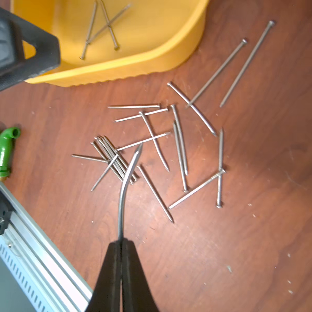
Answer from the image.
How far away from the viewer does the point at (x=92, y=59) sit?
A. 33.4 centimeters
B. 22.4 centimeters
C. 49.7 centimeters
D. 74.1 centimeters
B
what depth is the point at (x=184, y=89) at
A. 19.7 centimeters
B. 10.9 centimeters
A
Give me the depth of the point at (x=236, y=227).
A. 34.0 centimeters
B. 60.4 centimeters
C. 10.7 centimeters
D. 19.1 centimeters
D
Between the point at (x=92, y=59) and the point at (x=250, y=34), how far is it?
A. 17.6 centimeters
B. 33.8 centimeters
A
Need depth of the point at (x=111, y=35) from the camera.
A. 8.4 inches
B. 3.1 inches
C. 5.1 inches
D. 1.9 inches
A
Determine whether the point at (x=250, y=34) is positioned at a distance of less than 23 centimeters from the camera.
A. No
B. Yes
B
